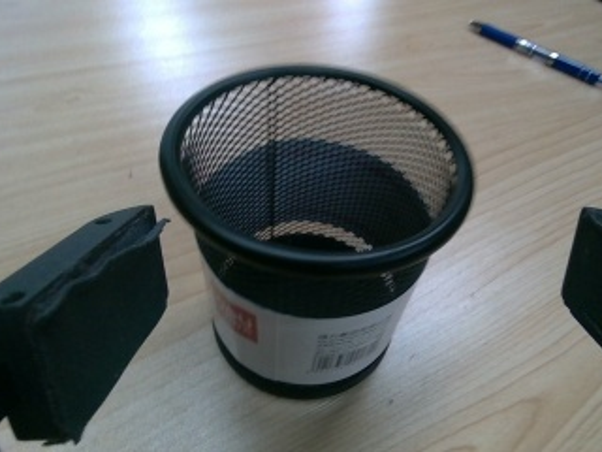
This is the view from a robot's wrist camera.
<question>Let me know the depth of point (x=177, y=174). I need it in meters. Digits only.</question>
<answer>0.116</answer>
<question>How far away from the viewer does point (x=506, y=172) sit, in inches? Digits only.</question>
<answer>10.5</answer>
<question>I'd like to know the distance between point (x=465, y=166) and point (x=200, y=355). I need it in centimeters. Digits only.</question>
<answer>13.2</answer>
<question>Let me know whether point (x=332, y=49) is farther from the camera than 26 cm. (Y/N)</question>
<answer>Y</answer>
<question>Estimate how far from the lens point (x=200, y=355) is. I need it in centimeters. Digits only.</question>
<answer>17.9</answer>
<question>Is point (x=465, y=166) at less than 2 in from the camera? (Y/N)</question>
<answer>N</answer>
